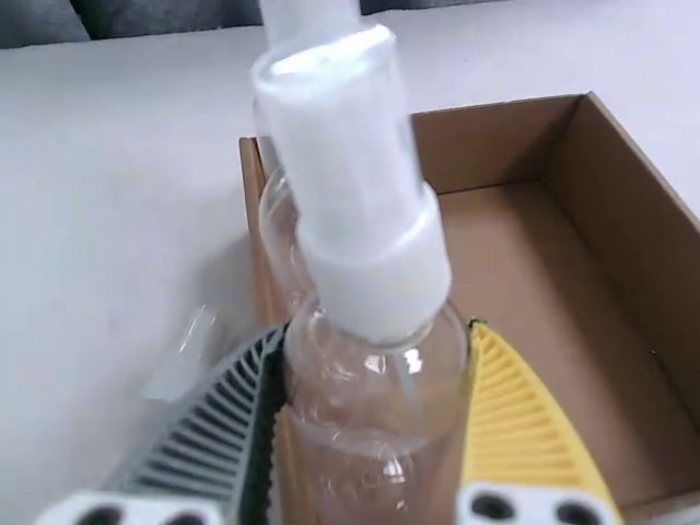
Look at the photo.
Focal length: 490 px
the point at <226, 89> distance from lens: 37.2 cm
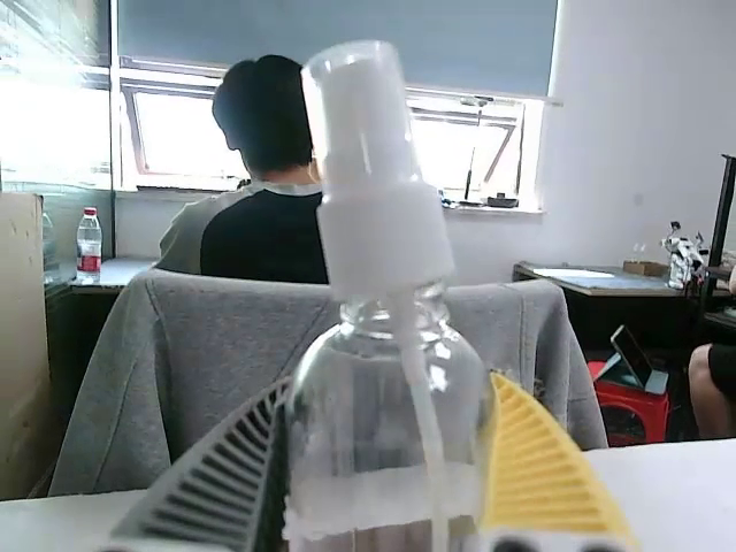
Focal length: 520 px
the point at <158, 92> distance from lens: 261.9 cm
